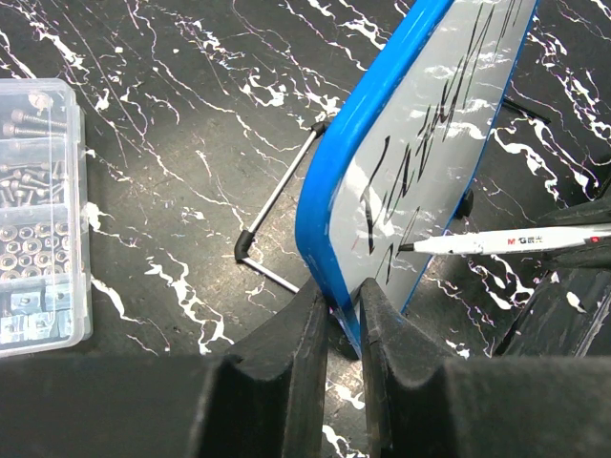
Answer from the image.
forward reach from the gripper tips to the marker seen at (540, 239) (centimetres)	3.0
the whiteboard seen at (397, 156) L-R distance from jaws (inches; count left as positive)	-0.6
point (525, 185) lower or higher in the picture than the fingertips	higher
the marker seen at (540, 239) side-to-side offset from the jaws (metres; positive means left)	-0.085
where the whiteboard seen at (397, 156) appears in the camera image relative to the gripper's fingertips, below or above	above
